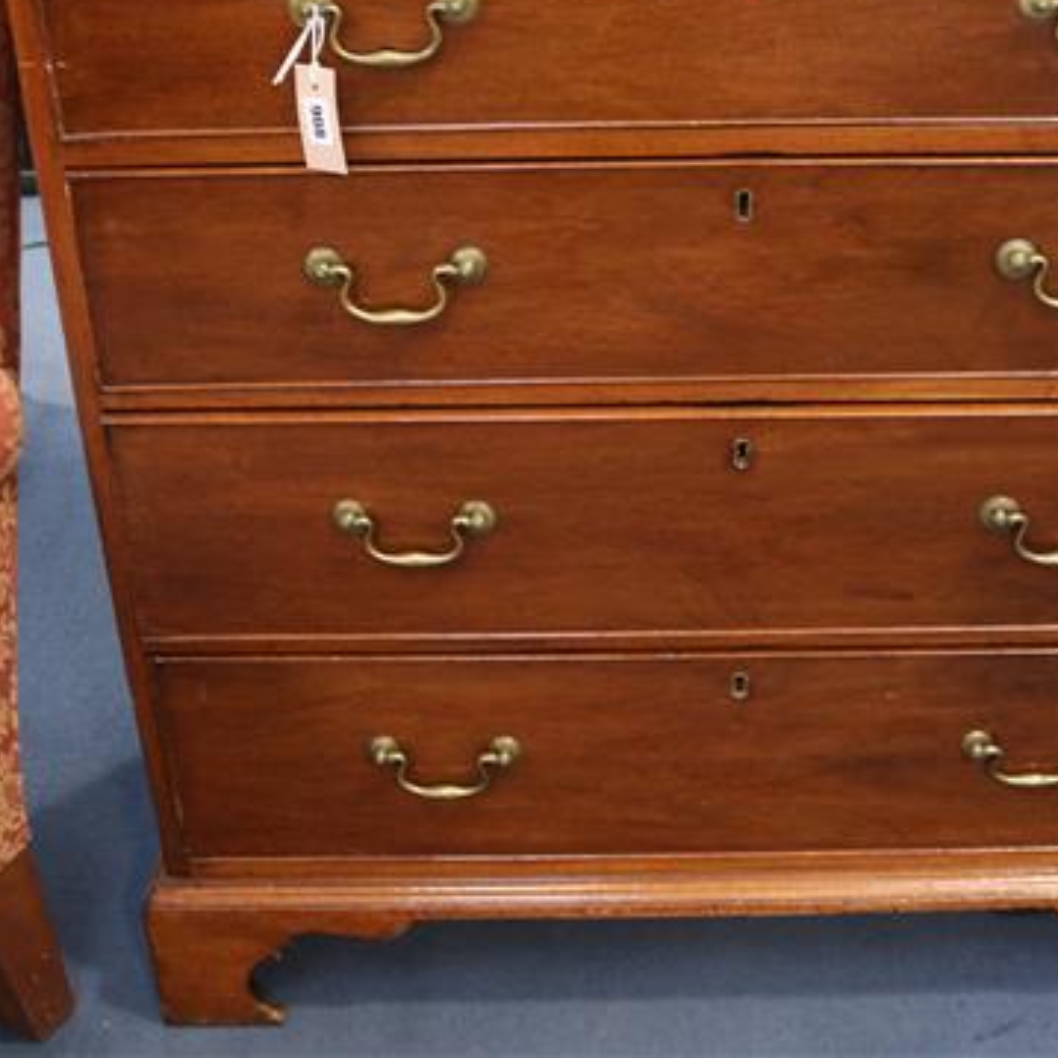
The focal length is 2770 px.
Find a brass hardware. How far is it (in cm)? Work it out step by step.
Location: (387, 57)
Endpoints: (296, 22), (478, 10)
Size in the image = √((478 − 296)² + (22 − 10)²) = 182 px
Physical size ≈ 11.0 cm
Distance = focal length × physical size ÷ size in the image = 2770 × 11.0 ÷ 182 = 167.4 cm
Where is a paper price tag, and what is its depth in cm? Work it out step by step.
Location: (313, 98)
Endpoints: (313, 7), (325, 172)
Size in the image = √((325 − 313)² + (172 − 7)²) = 165 px
Physical size ≈ 10.1 cm
Distance = focal length × physical size ÷ size in the image = 2770 × 10.1 ÷ 165 = 169.6 cm
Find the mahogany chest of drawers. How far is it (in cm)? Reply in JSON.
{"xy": [735, 307], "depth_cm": 176.9}
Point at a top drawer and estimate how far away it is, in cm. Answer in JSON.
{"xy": [741, 25], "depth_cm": 168.2}
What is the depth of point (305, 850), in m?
1.99
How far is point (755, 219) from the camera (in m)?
1.74
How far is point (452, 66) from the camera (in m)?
1.69
